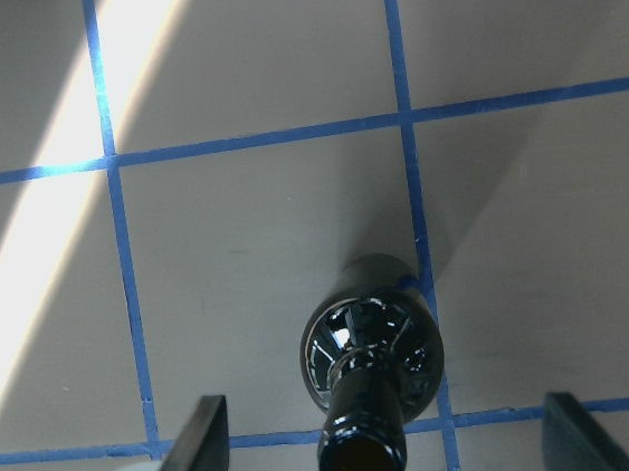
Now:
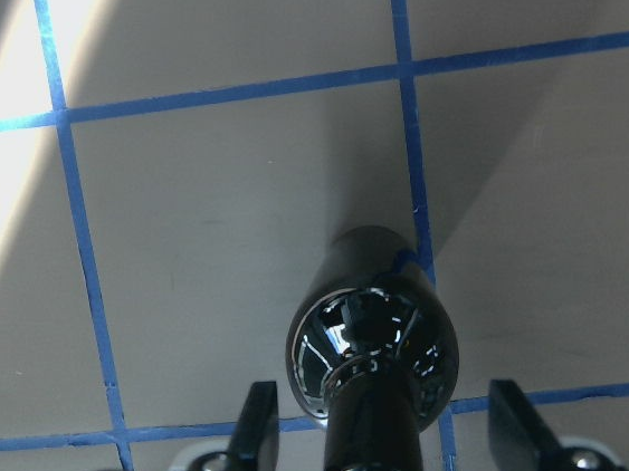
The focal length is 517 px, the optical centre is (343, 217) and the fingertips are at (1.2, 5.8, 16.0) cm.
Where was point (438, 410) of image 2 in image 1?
[425, 402]
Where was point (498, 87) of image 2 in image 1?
[487, 131]
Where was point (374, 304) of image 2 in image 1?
[373, 311]
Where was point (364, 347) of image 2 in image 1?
[363, 341]
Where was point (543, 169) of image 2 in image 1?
[530, 202]
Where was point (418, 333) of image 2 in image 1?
[409, 336]
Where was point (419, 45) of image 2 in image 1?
[417, 96]
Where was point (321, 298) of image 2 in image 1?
[328, 307]
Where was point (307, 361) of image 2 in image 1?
[317, 361]
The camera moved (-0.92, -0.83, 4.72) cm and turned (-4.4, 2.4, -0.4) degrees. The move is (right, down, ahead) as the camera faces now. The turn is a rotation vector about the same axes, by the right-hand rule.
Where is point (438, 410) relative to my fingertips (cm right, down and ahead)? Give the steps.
In image 1: (425, 402)
Lens distortion: small
Corrected for the turn = (425, 402) rotated by (4.4, -2.4, 0.4) degrees = (400, 358)
Shift in y = 358 − 410 = -52 px
Pixels from centre = 358 − 217 = 141 px
Depth = (focal length × move down − pixels from centre × move ahead) ÷ shift = (517 × (-0.83) − 141 × 4.72) ÷ (-52) = (-429.11 − 665.52) ÷ (-52) = -1094.63 ÷ (-52) = 21.1 cm
Right of the camera = (x − centre x) × depth ÷ focal length = (438 − 343) × 21.1 ÷ 517 = 3.9 cm
Down from the camera = (y − centre y) × depth ÷ focal length = (410 − 217) × 21.1 ÷ 517 = 7.9 cm
From the fingertips = (right, down, depth) − fingertips = (3.9, 7.9, 21.1) − (1.2, 5.8, 16.0) = (2.7, 2.1, 5.1) cm
Between the fingers? no
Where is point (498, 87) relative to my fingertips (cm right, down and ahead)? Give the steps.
In image 1: (487, 131)
Lens distortion: small
Corrected for the turn = (487, 131) rotated by (4.4, -2.4, 0.4) degrees = (467, 92)
Shift in x = 467 − 498 = -31 px
Pixels from centre = 467 − 343 = 124 px
Depth = (focal length × move right − pixels from centre × move ahead) ÷ shift = (517 × (-0.92) − 124 × 4.72) ÷ (-31) = (-475.64 − 585.28) ÷ (-31) = -1060.92 ÷ (-31) = 34.2 cm
Right of the camera = (x − centre x) × depth ÷ focal length = (498 − 343) × 34.2 ÷ 517 = 10.3 cm
Down from the camera = (y − centre y) × depth ÷ focal length = (87 − 217) × 34.2 ÷ 517 = -8.6 cm
From the fingertips = (right, down, depth) − fingertips = (10.3, -8.6, 34.2) − (1.2, 5.8, 16.0) = (9.1, -14.4, 18.2) cm
Between the fingers? no
